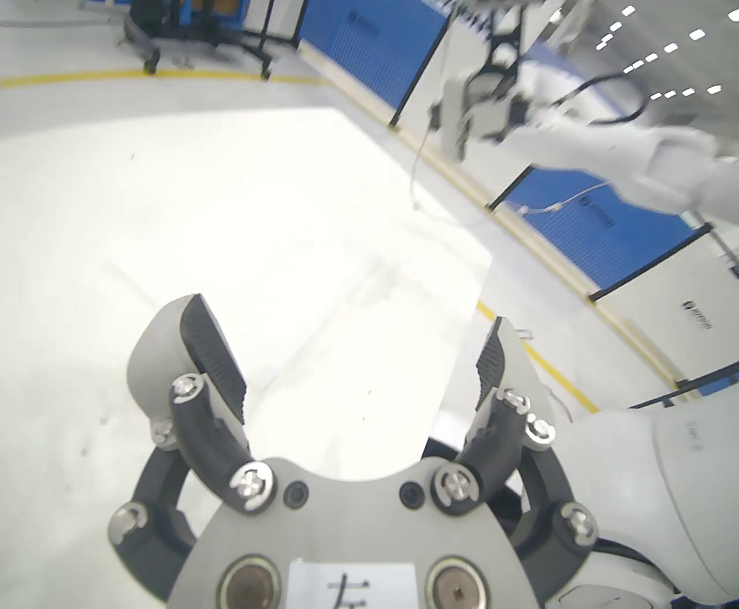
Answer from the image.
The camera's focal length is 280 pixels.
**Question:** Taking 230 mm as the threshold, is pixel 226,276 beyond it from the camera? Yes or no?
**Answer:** yes

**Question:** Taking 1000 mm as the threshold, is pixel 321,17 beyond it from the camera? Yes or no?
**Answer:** yes

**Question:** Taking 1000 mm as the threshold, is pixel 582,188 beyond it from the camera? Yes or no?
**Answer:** yes

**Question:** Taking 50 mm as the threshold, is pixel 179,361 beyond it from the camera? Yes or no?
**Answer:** yes

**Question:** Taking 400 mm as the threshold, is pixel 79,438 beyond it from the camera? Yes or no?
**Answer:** no

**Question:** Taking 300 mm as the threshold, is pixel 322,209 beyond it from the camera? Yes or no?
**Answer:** yes

